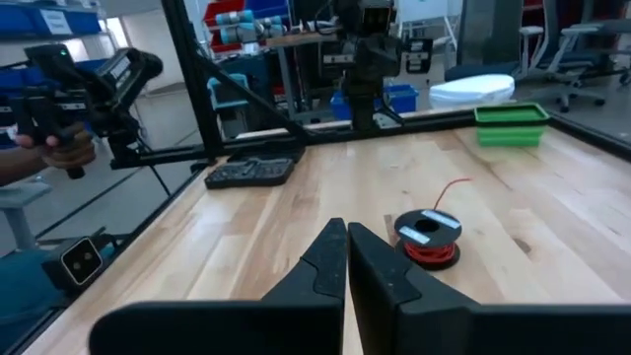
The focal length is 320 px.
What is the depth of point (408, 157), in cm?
59.2
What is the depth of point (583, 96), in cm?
315.9
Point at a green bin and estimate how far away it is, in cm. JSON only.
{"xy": [511, 123], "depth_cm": 55.0}
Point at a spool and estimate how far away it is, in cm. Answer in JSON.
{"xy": [428, 228], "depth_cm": 34.7}
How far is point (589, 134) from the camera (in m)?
0.53
